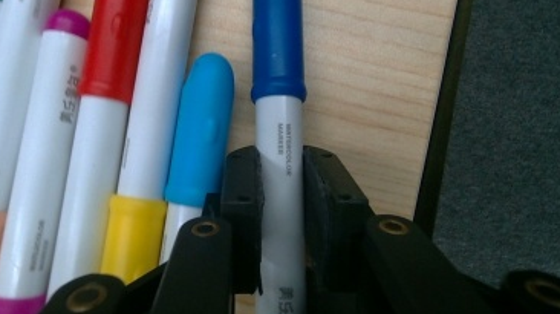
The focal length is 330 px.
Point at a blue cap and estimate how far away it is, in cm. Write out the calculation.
Pixel: (208, 88)
Opposite edges: (190, 205), (214, 54)
Span in pixels = sqrt((214 - 190)^2 + (205 - 54)^2) = 153 px
Actual span: about 4.7 cm
Depth = focal length * actual span / span in pixels = 330 * 4.7 / 153 = 10.1 cm
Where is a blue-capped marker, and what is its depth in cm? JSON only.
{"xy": [279, 77], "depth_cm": 8.5}
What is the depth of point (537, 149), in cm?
72.5
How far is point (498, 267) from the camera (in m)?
0.70
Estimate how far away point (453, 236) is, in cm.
71.7
